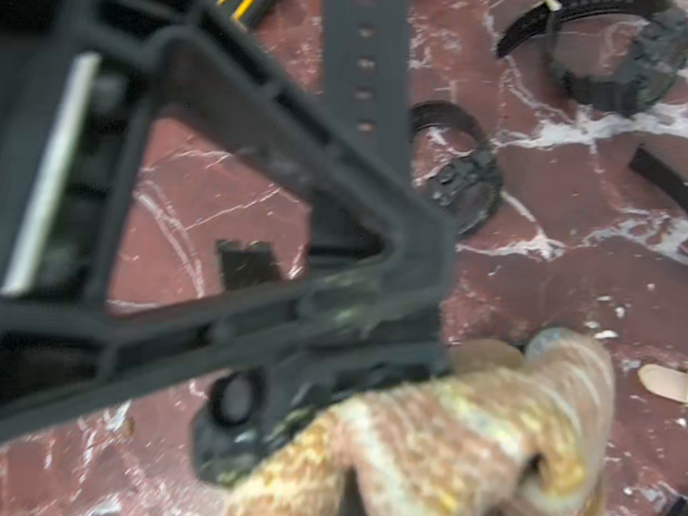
Prompt: For this image, determine the depth of the black watch at column 235, row 417. [millimetres]
Response: about 109 mm

Prompt: For this image, determine the depth of the striped knit cloth at column 435, row 448. [millimetres]
Response: about 73 mm

Prompt: For this image, determine the depth of the spot at pixel column 278, row 465. [millimetres]
Response: about 89 mm

Prompt: For this image, determine the depth of the spot at pixel column 443, row 435. [millimetres]
Response: about 74 mm

